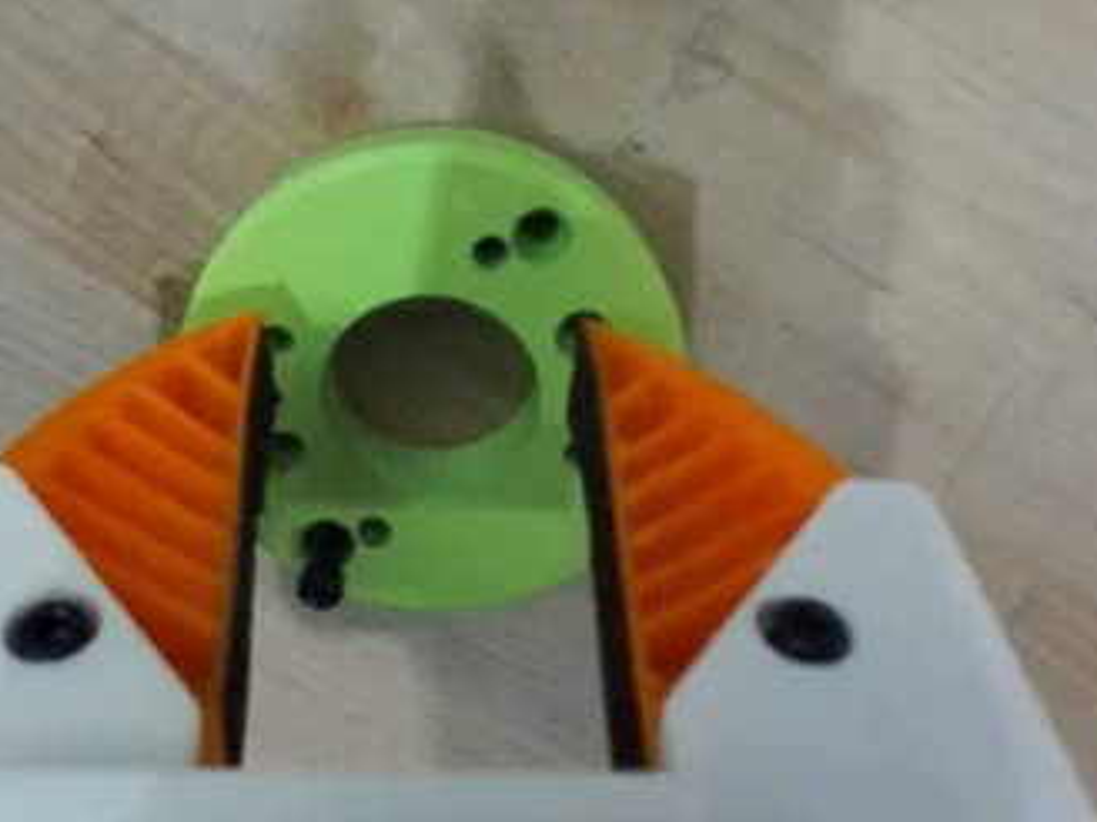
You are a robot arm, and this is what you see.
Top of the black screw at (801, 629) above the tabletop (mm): 131
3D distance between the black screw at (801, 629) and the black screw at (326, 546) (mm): 130
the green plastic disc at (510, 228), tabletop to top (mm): 20
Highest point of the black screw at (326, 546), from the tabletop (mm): 28
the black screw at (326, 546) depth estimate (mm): 217
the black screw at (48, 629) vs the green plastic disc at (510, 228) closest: black screw
